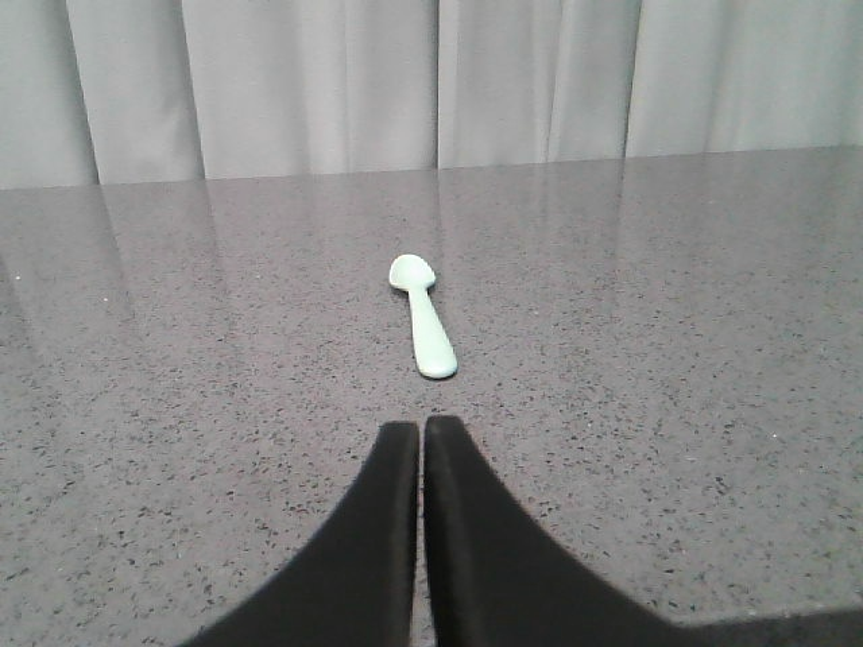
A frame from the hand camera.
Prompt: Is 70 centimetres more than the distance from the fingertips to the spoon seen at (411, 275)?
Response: Yes

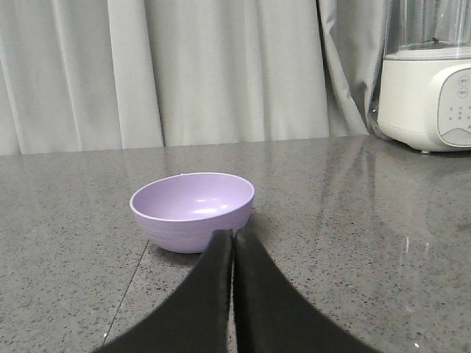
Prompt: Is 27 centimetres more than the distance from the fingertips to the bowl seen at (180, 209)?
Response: No

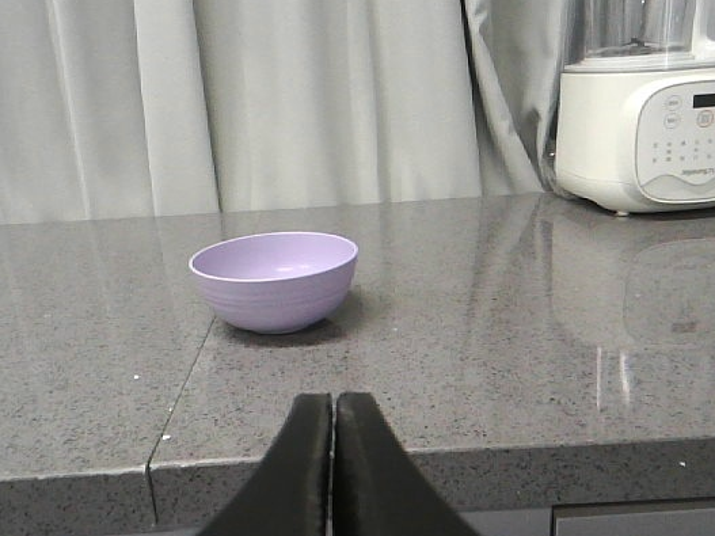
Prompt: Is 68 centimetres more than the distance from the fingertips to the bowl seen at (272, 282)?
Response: Yes

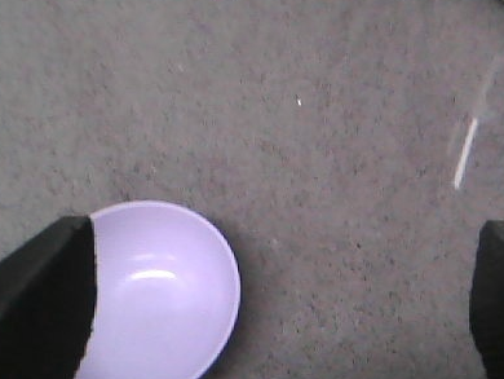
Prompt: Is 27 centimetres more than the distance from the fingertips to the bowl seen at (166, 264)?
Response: No

